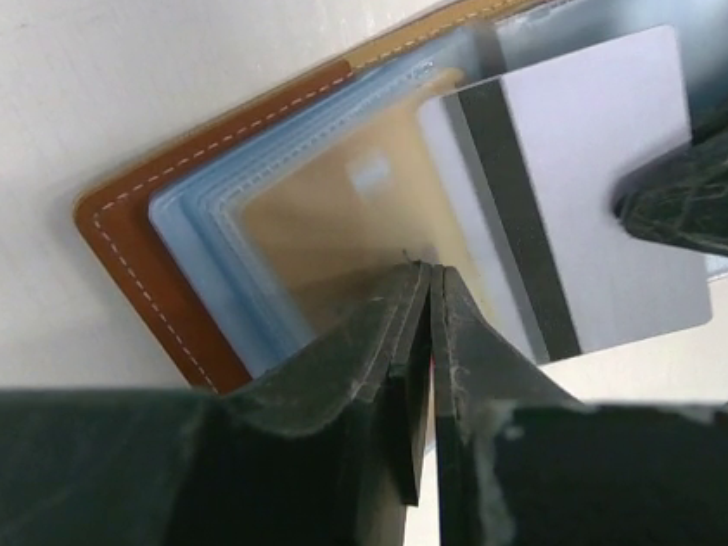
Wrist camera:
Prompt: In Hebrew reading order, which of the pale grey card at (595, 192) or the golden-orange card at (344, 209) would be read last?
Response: the golden-orange card

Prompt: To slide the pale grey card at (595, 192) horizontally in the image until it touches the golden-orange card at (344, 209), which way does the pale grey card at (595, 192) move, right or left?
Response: left

